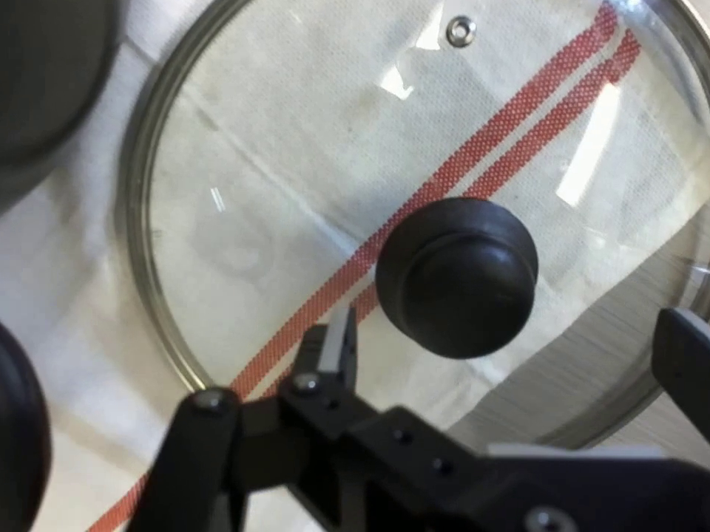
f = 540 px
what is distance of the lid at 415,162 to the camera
216 millimeters

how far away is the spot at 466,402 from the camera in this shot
257 millimeters

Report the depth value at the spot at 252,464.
114 millimeters

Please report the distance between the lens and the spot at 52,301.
238 millimeters

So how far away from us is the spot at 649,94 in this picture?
206 millimeters

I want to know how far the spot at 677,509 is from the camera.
81 millimeters

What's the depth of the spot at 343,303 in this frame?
237 millimeters

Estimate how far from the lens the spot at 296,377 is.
118 millimeters

